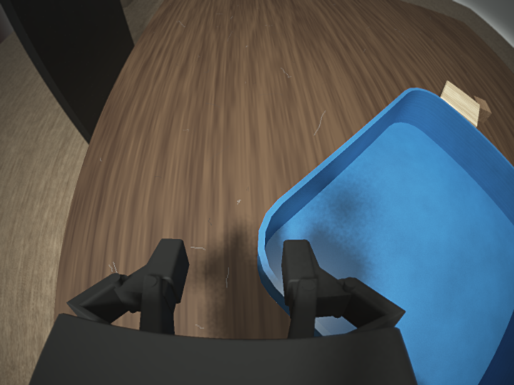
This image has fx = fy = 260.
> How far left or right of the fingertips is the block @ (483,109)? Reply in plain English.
Roughly 31.6 cm to the right for the block @ (483,109).
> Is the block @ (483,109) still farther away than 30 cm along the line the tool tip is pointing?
No.
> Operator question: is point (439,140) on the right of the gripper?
Yes.
